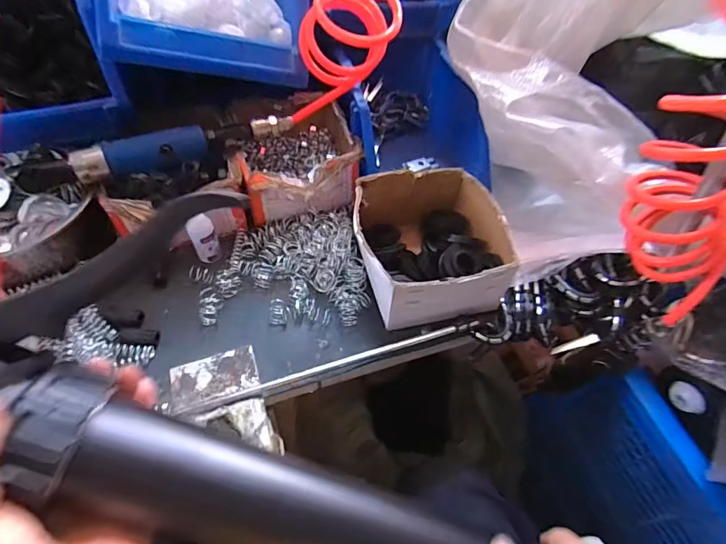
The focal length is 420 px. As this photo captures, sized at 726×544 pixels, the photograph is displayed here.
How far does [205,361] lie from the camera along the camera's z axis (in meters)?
0.393

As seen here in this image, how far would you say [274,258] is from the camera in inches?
17.86

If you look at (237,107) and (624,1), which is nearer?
(624,1)

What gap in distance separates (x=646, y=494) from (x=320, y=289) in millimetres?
470

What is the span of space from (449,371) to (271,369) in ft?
1.494

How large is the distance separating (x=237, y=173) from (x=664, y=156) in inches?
15.06

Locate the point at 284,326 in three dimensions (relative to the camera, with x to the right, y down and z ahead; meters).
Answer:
(-0.078, 0.054, 0.423)

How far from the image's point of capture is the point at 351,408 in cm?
67.8

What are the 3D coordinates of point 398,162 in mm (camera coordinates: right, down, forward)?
(46, -143, 555)

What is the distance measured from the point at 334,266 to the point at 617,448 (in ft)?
1.432

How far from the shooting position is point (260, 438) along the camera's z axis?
0.327 meters

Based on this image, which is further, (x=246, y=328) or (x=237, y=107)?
(x=237, y=107)

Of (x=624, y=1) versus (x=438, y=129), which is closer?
(x=624, y=1)

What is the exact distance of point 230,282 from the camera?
440mm

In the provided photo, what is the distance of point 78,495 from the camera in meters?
0.201

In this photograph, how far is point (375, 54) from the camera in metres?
0.429

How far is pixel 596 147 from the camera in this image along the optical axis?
1.286 ft

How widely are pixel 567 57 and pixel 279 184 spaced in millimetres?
328

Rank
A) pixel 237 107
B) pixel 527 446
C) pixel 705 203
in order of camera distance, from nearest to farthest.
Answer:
pixel 705 203, pixel 237 107, pixel 527 446

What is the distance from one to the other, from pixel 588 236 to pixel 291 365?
1.076 feet

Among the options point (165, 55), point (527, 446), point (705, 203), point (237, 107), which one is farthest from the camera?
point (527, 446)

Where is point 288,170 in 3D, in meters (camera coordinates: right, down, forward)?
(-0.093, -0.128, 0.532)

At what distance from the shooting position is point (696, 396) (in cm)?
43.7
